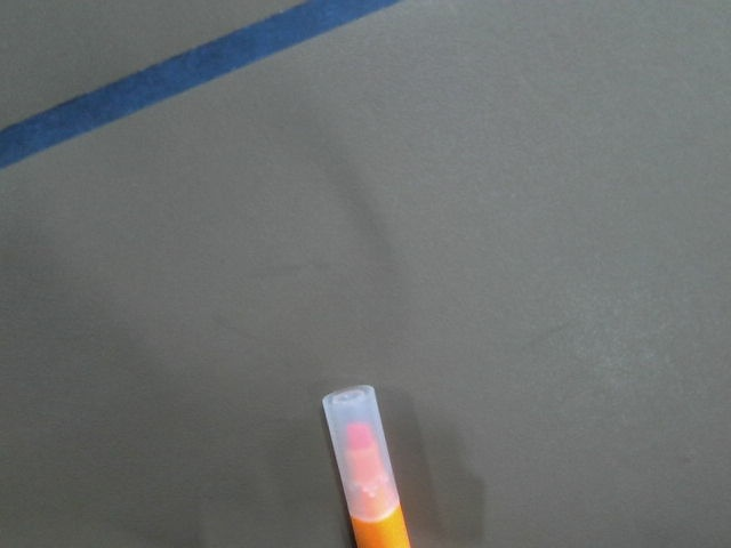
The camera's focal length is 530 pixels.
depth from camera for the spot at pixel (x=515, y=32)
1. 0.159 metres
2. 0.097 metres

1

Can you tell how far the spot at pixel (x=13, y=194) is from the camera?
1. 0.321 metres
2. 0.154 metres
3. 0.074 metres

2

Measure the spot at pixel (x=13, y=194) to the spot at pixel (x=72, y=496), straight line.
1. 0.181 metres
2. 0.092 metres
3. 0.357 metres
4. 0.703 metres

2

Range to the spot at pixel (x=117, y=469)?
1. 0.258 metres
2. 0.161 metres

2

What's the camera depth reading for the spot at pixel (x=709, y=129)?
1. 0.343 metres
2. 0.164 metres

2

